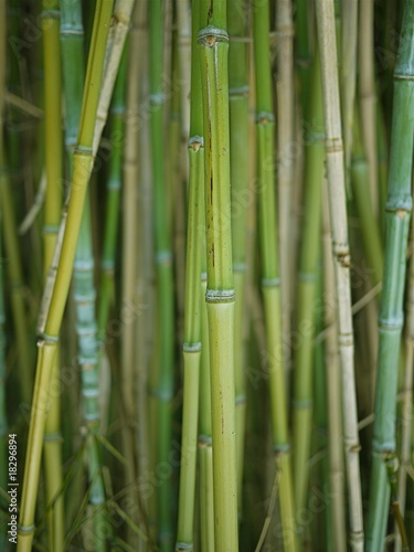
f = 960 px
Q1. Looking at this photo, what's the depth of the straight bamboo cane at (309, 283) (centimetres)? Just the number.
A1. 125.0

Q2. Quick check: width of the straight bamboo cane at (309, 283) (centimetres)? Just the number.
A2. 2.1

